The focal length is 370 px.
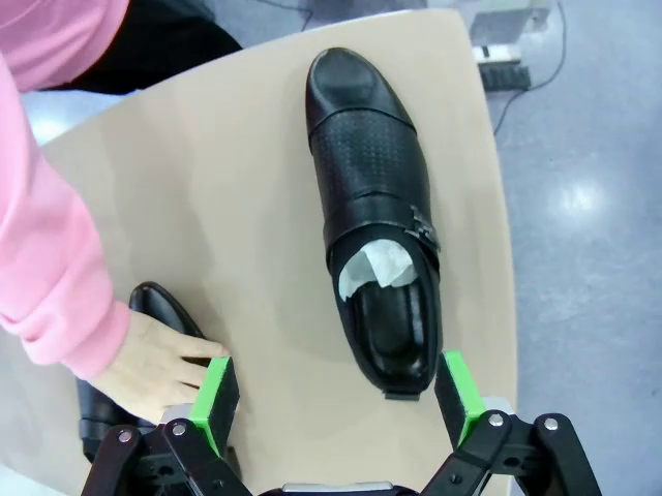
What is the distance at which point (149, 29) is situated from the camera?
1.698 feet

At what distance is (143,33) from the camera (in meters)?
0.511

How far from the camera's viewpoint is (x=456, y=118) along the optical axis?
292mm

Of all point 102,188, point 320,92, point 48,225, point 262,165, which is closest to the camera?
point 48,225

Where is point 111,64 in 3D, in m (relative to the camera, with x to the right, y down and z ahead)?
(-0.372, -0.323, 0.499)

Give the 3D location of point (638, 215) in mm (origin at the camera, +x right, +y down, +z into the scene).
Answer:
(1081, -142, 1000)

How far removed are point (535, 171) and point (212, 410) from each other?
4.060 ft

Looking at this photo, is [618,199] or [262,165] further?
[618,199]

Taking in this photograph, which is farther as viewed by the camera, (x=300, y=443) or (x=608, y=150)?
(x=608, y=150)

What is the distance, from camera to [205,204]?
1.129ft

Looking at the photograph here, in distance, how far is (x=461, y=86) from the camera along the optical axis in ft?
0.939

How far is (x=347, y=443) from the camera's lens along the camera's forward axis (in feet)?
1.171

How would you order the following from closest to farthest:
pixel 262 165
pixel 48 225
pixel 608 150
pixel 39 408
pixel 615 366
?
1. pixel 48 225
2. pixel 262 165
3. pixel 39 408
4. pixel 608 150
5. pixel 615 366

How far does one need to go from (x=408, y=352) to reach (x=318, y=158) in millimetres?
161

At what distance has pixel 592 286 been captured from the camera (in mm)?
1074

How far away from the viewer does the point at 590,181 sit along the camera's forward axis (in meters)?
1.030

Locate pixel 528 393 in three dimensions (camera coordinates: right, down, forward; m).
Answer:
(0.714, 0.500, 1.173)

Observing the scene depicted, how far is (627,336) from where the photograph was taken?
1.062m

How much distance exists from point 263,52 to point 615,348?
4.777 feet

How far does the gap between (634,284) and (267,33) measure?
5.218 ft

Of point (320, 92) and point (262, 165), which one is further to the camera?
point (262, 165)

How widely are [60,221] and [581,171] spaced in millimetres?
1333

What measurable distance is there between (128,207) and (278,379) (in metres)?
0.241
